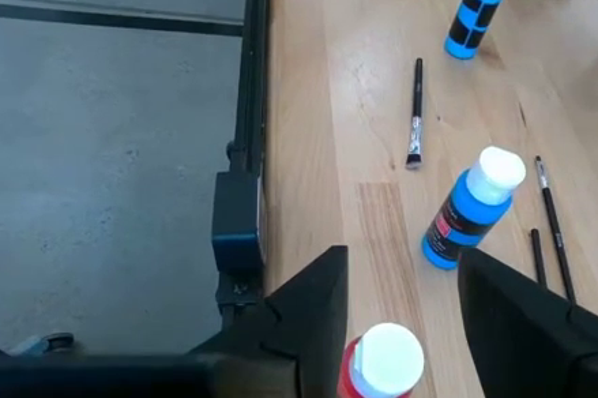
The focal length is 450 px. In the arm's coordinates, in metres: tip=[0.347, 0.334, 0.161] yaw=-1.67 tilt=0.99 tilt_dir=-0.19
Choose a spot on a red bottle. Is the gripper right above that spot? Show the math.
Red bottle: at (376, 372)
Going straight down, the gripper lands at: (366, 352)
Gap right in the image ≈ 0.005 m
Gap up in the image ≈ -0.007 m
Image right, in the arm's axes = (cos(yaw), sin(yaw)) = (cos(-1.67), sin(-1.67)) = (-0.099, -0.995)
Image up, in the arm's axes = (-sin(yaw), cos(yaw)) = (0.995, -0.099)
Move = gap right × image right + gap up × image up = 0.005 × (-0.099, -0.995) + (-0.007) × (0.995, -0.099) = (-0.007, -0.004) m
New position = tip + move = (0.347, 0.334) + (-0.007, -0.004) = (0.340, 0.330) m
Length of the move = √((-0.007)² + (-0.004)²) = 0.008 m
Lined up (within 0.02 m)? 0.008 < 0.02, so yes
